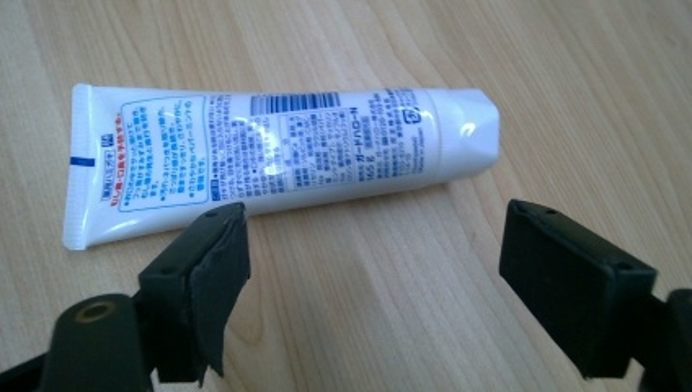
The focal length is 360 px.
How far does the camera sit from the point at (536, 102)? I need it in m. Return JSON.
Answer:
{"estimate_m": 0.190}
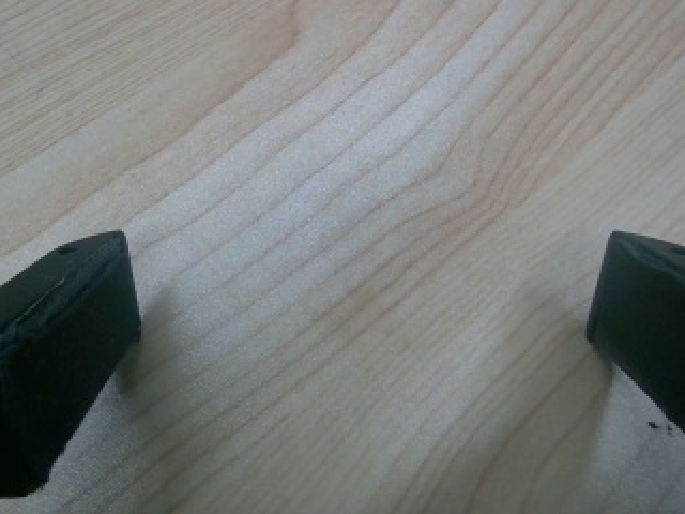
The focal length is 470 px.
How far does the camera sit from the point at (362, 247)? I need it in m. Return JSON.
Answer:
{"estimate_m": 0.106}
